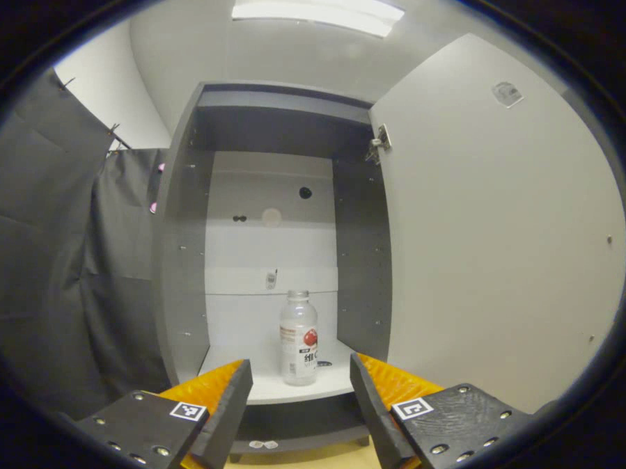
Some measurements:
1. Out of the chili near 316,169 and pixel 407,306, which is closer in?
no chili in this image
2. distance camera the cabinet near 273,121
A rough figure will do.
44 cm
